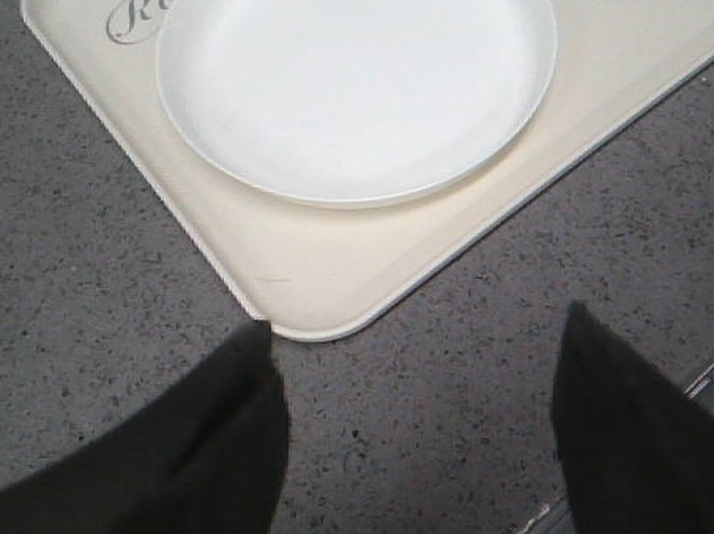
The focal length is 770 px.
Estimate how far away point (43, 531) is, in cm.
6.5
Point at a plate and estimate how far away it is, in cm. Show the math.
Location: (357, 52)
Edges: (158, 55), (555, 55)
Size in pixels = 555 - 158 = 397 px
Actual size ≈ 18.3 cm
Distance from the camera = focal length * actual size / size in pixels = 770 * 18.3 / 397 = 35.5 cm
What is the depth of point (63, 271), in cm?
31.9
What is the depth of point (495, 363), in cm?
29.0
